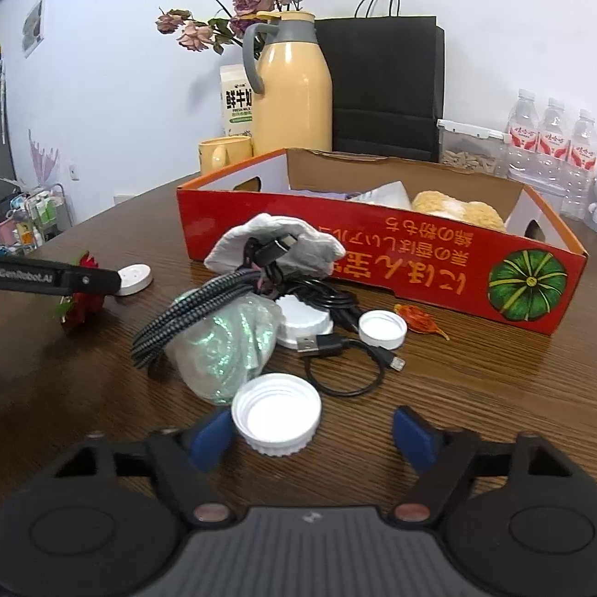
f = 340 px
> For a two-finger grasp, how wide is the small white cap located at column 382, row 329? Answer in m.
0.031
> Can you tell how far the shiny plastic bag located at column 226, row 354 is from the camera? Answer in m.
0.159
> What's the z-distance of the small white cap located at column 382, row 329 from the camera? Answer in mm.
212
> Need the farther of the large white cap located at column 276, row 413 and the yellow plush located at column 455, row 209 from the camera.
yellow plush
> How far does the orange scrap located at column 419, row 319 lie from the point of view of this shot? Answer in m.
0.217
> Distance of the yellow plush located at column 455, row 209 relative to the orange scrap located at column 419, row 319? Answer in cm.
12.3
